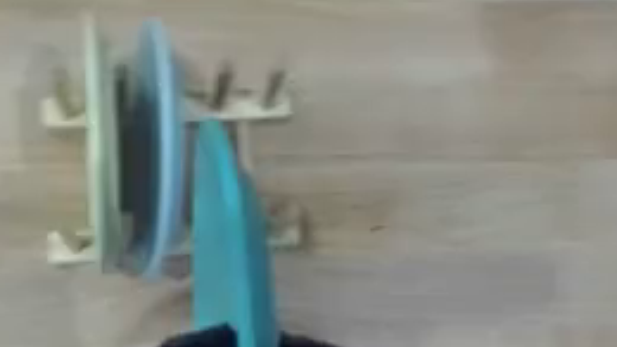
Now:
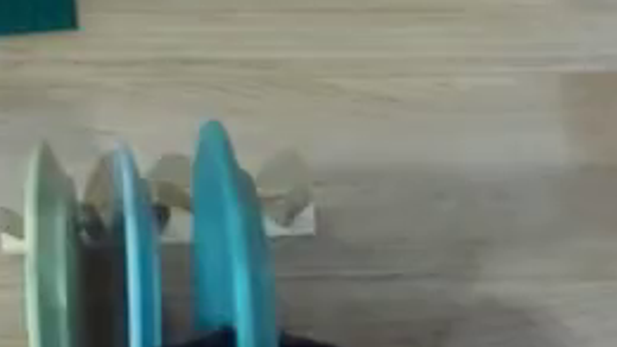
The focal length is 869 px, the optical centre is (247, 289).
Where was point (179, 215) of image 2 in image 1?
[183, 102]
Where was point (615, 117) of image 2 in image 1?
[522, 36]
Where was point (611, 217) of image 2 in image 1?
[520, 113]
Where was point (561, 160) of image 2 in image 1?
[481, 68]
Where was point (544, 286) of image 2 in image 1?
[470, 165]
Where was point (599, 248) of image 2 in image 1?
[511, 136]
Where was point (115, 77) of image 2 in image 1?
out of view
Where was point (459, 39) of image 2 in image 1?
out of view
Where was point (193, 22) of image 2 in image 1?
out of view
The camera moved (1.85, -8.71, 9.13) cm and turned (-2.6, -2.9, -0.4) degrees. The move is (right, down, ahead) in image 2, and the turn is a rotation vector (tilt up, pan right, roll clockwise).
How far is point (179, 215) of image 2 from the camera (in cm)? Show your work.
Match in image 1: (183, 102)
Lens distortion: small
Corrected for the turn = (183, 102) rotated by (2.6, 2.9, 0.4) degrees = (228, 61)
Disparity in y = 61 - 215 = -154 px
Pixels from centre = 61 - 289 = -228 px
Depth = (focal length * move down - pixels from centre * move ahead) / disparity = (869 * (-8.71) - (-228) * 9.13) / (-154) = (-7568.99 - (-2081.64)) / (-154) = -5487.35 / (-154) = 35.6 cm
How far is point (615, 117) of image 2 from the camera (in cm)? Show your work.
Match in image 1: (522, 36)
Lens distortion: small
Corrected for the turn = (522, 36) rotated by (2.6, 2.9, 0.4) degrees = (578, -10)
Disparity in y = -10 - 117 = -127 px
Pixels from centre = -10 - 289 = -299 px
Depth = (focal length * move down - pixels from centre * move ahead) / disparity = (869 * (-8.71) - (-299) * 9.13) / (-127) = (-7568.99 - (-2729.87)) / (-127) = -4839.12 / (-127) = 38.1 cm
